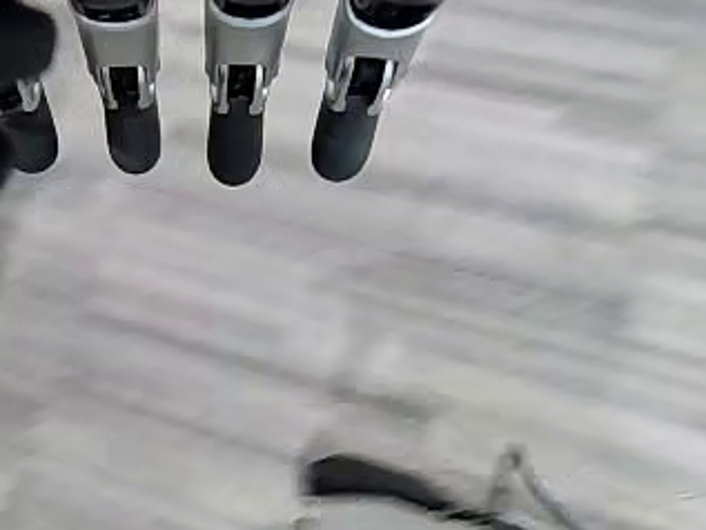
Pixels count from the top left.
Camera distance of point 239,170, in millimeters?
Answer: Depth: 192 mm.
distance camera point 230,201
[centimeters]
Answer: Close to 68.1 cm.
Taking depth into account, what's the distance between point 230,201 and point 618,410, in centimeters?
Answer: I get 38.1 cm.
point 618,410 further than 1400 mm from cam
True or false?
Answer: false
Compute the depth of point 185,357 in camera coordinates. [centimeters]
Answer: I'd say 62.4 cm.
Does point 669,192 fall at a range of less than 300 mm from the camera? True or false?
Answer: false
